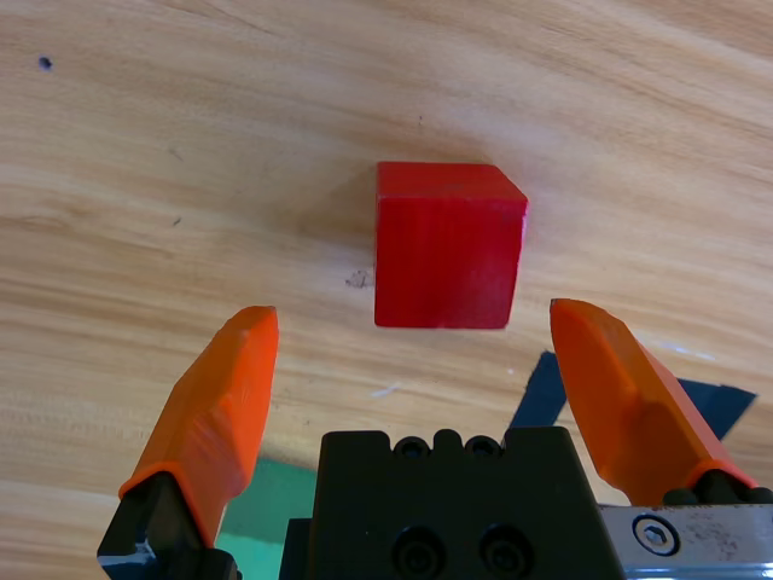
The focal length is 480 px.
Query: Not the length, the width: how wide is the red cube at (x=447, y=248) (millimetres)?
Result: About 39mm across.
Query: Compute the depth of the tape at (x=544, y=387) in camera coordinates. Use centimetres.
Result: The depth is 20.4cm.
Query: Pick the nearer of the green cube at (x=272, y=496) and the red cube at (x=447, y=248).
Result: That's the red cube.
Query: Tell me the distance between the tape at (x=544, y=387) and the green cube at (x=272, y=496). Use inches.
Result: It's about 5.0in.
